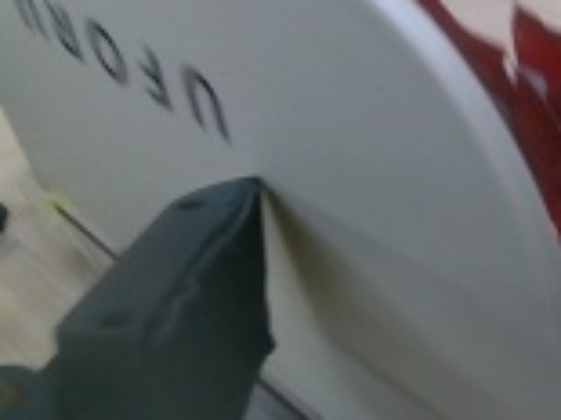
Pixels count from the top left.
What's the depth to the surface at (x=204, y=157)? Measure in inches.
4.7in
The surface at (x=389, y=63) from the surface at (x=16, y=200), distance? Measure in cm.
39.4cm
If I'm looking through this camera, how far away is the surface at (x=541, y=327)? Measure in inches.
3.0in
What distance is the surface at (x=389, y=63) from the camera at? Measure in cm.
7.4cm
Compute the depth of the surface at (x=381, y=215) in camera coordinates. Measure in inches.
3.5in
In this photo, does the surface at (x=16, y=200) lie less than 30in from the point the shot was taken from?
Yes
